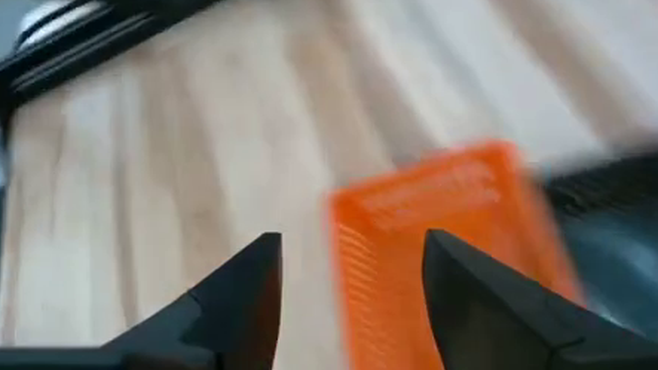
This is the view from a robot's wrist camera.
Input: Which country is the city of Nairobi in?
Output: Kenya
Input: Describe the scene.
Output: A blurry view looks down past two dark gripper fingers at a wooden surface with light and brown stripes. An orange basket sits near the fingers, with something dark at the right edge. A black bar or edge crosses the top left corner.
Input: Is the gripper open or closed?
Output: It's open.
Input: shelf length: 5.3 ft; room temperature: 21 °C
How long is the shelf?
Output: 5.3 ft
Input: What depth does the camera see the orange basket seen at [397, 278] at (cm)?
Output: 31.8cm.
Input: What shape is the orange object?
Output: It looks like a rectangular basket or tray with straight sides.
